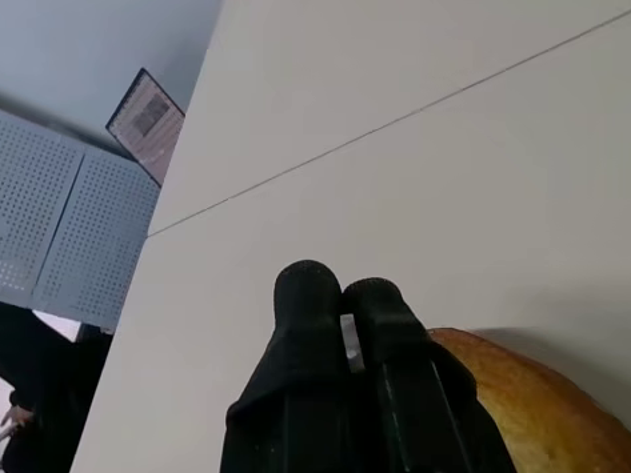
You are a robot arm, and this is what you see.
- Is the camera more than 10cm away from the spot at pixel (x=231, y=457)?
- No
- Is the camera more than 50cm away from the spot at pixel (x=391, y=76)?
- No
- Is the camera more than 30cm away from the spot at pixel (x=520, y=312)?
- No
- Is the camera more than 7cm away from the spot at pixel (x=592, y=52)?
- Yes
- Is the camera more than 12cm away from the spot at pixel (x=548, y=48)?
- Yes
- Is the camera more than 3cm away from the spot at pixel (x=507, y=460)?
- Yes
